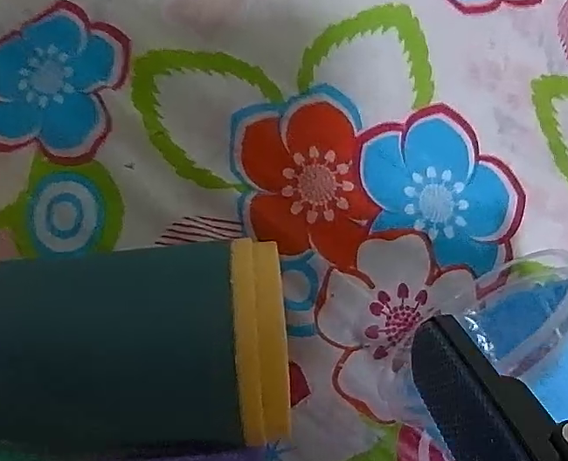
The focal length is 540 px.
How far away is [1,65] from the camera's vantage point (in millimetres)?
216

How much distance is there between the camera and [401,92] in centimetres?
22.0

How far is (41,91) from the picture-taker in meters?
0.214

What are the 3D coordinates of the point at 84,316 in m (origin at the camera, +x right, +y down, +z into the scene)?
(-0.057, 0.026, 0.146)

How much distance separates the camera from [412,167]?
0.214m

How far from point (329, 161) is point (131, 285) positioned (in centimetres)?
9.8

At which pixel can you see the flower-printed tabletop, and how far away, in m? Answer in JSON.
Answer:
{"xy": [204, 9], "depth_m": 0.224}

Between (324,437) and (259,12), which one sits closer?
(324,437)

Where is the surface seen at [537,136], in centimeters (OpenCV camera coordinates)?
(11.4, -3.8, 21.8)

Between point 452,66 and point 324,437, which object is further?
point 452,66

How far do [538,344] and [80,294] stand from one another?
0.432ft

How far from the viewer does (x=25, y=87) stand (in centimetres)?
21.2

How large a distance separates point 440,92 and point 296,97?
63 millimetres

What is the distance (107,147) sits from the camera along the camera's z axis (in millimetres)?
210

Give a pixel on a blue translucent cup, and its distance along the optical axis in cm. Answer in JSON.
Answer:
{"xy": [543, 348], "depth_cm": 13.5}

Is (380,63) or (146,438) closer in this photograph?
(146,438)

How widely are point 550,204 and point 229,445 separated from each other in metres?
0.162

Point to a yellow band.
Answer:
(260,345)

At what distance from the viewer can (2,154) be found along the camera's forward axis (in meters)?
0.208

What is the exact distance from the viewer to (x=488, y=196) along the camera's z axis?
21.2 centimetres
